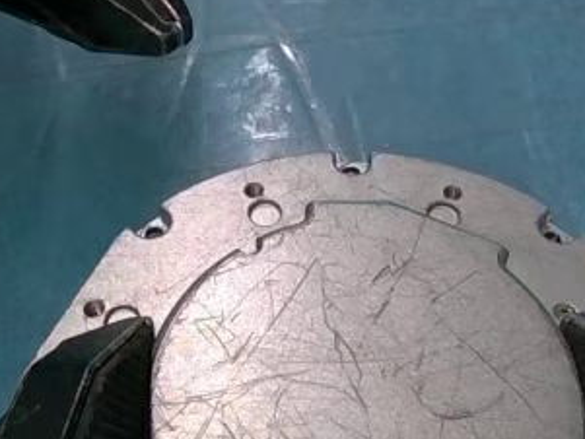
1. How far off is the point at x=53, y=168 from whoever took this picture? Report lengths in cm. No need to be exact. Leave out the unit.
20
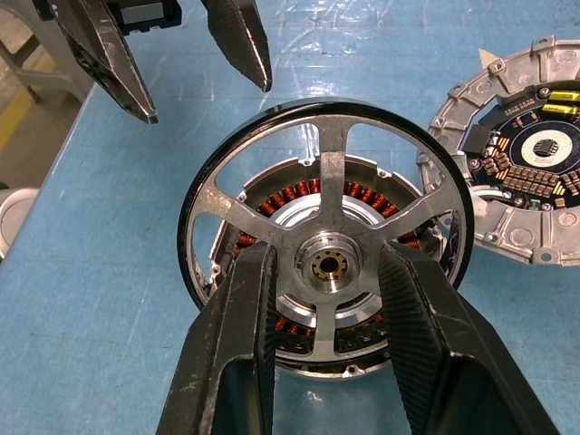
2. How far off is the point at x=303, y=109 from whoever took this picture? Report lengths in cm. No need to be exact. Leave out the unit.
8
